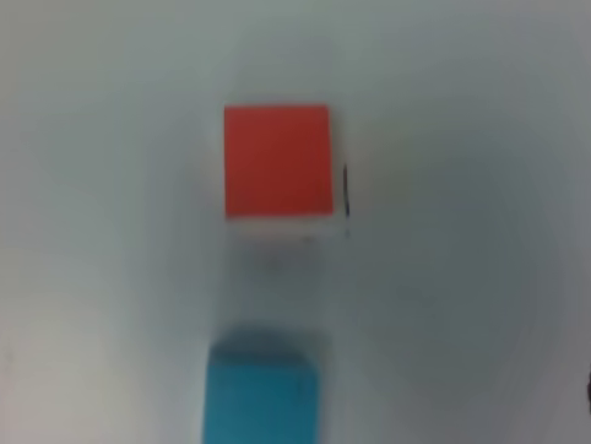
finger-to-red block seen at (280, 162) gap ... 15 centimetres.
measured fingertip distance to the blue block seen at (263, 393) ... 15 centimetres.
